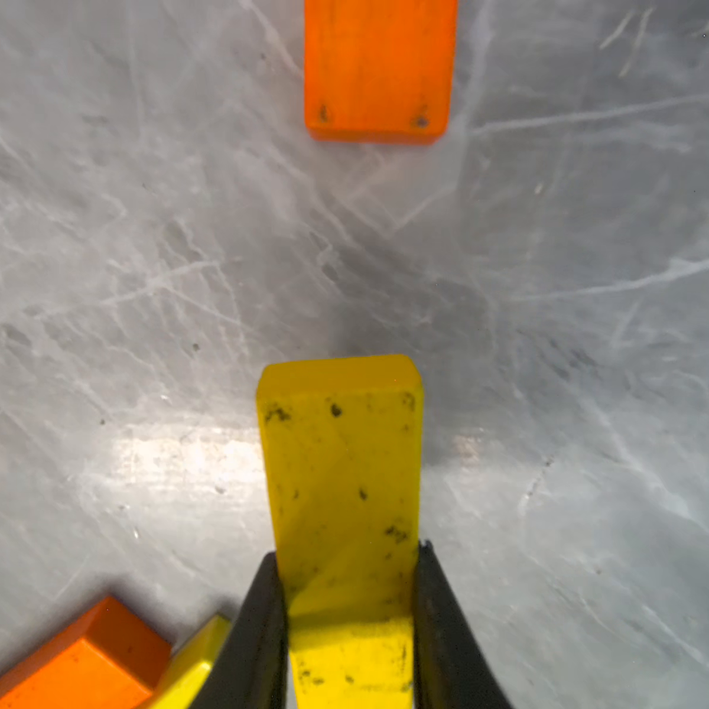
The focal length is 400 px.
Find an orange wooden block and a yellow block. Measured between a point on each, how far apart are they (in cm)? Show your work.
Orange wooden block: at (379, 50), depth ≈ 7.5 cm
Yellow block: at (340, 409), depth ≈ 7.1 cm
Difference across the image ≈ 6.3 cm
Depth difference = 7.5 - 7.1 = 0.4 cm
Straight-line distance = √(difference across the image² + depth difference²) = √(6.3² + 0.4²) = 6.3 cm
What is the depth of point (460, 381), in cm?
11.0
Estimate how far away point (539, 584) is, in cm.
13.0
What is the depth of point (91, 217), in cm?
9.6
